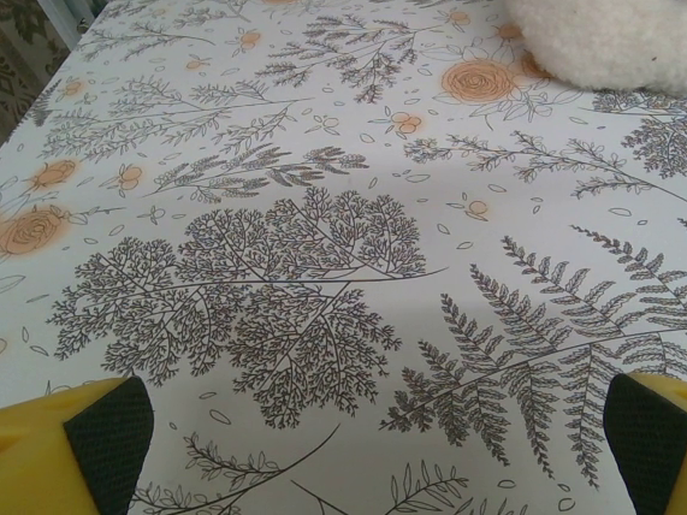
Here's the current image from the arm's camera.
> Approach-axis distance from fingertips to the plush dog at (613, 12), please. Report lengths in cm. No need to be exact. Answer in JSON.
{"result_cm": 15}
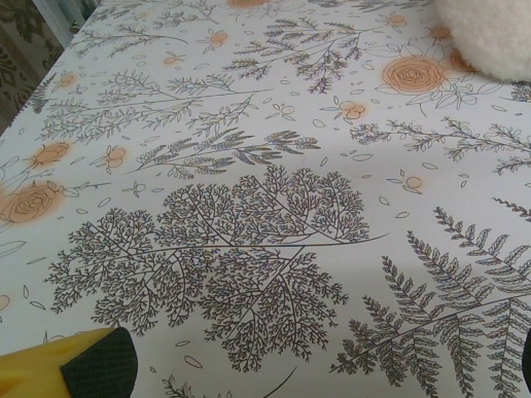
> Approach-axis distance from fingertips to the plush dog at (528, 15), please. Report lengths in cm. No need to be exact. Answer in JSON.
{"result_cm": 15}
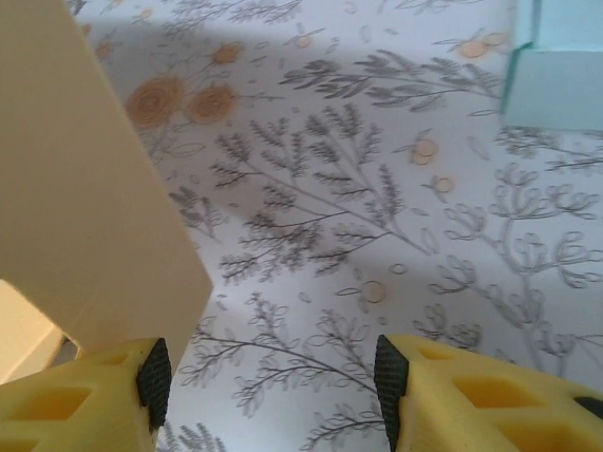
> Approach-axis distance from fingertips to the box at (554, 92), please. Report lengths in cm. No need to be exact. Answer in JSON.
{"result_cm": 9}
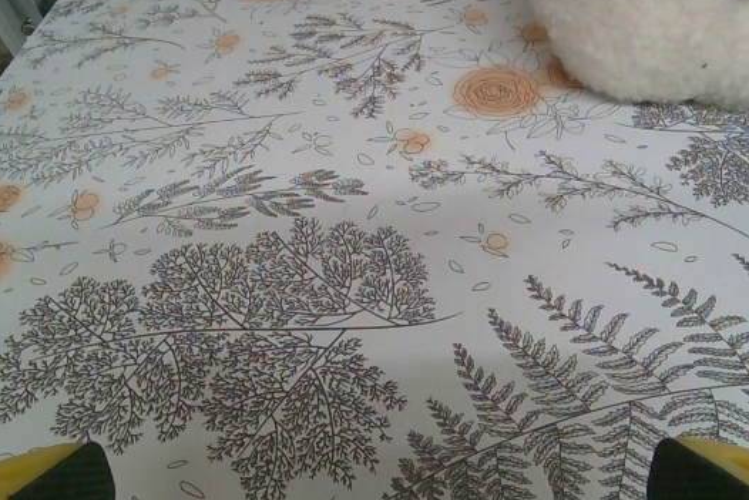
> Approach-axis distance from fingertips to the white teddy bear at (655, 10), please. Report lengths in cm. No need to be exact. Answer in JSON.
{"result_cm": 15}
